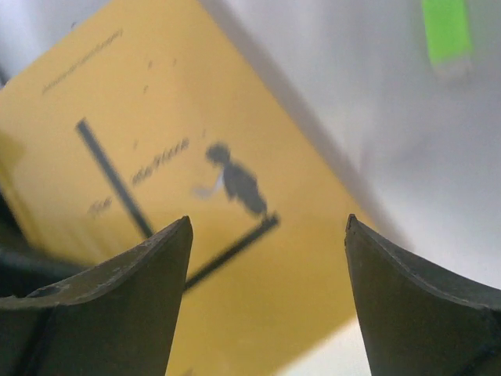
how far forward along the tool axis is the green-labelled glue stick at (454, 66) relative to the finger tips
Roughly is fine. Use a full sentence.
Only counting the approach direction, the green-labelled glue stick is forward of the fingertip plane by 4 cm.

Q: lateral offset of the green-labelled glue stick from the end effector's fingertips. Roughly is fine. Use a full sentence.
In the left-right direction, the green-labelled glue stick is displaced from the claw by 7 cm to the right.

